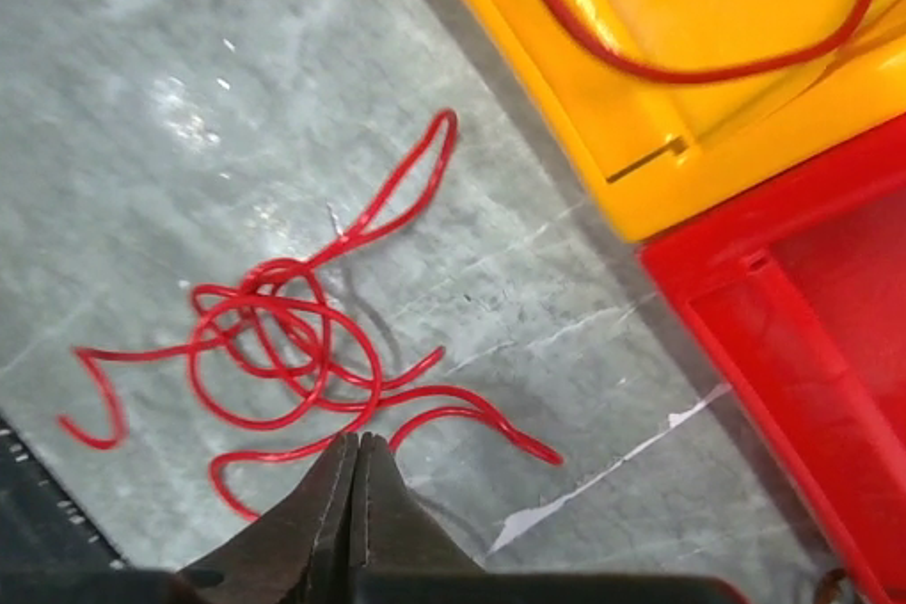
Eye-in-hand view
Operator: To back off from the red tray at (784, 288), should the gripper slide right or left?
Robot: left
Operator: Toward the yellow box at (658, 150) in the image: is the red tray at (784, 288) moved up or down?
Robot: up
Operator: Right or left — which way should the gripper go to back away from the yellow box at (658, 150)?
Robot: left
